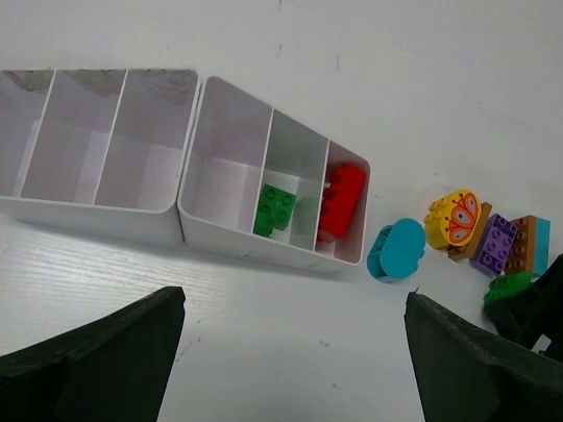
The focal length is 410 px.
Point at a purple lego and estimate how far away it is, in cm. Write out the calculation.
Pixel: (494, 245)
Edges: (484, 271), (505, 220)
Span in pixels = sqrt((505 - 484)**2 + (271 - 220)**2) = 55 px
Actual span ~ 6.2 cm
Depth = focal length * actual span / span in pixels = 410 * 6.2 / 55 = 46.2 cm
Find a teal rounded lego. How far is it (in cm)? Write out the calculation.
Pixel: (397, 250)
Edges: (382, 281), (413, 219)
Span in pixels = sqrt((413 - 382)**2 + (281 - 219)**2) = 69 px
Actual span ~ 6.7 cm
Depth = focal length * actual span / span in pixels = 410 * 6.7 / 69 = 39.8 cm
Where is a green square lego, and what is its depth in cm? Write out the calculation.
Pixel: (274, 207)
Edges: (257, 208), (290, 217)
Span in pixels = sqrt((290 - 257)**2 + (217 - 208)**2) = 34 px
Actual span ~ 3.1 cm
Depth = focal length * actual span / span in pixels = 410 * 3.1 / 34 = 37.4 cm
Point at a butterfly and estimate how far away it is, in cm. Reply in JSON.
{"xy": [462, 219], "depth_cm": 41.6}
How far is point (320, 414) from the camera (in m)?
0.380
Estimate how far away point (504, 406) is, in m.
0.074
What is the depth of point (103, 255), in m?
0.348
